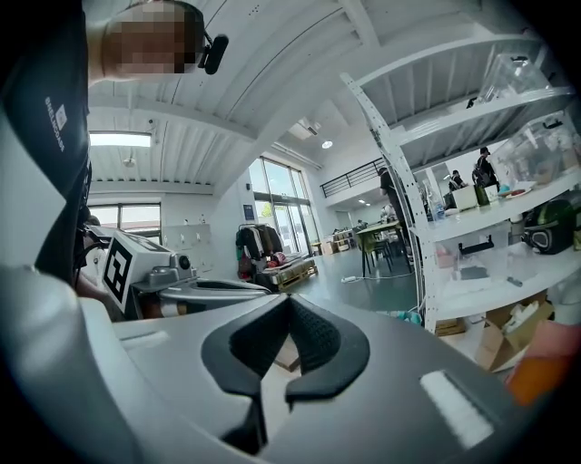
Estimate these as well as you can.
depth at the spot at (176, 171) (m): 2.61
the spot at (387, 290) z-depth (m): 1.39
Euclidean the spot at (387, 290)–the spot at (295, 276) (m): 1.76
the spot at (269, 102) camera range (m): 1.61
